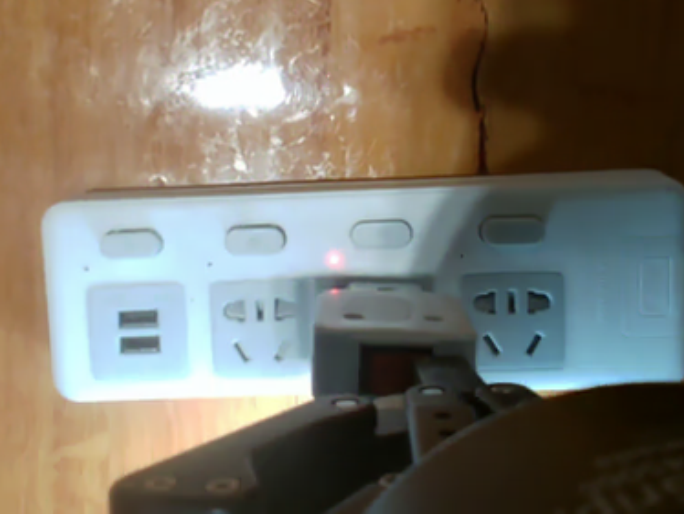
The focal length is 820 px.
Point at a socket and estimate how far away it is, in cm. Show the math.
Location: (514, 300)
Opposite edges: (513, 273), (513, 368)
Size in the image = 368 - 273 = 95 px
Real size ~ 3.2 cm
Distance from the camera = focal length * real size / size in the image = 820 * 3.2 / 95 = 27.6 cm
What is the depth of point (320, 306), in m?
0.225
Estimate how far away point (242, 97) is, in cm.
30.5
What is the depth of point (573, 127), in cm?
29.9
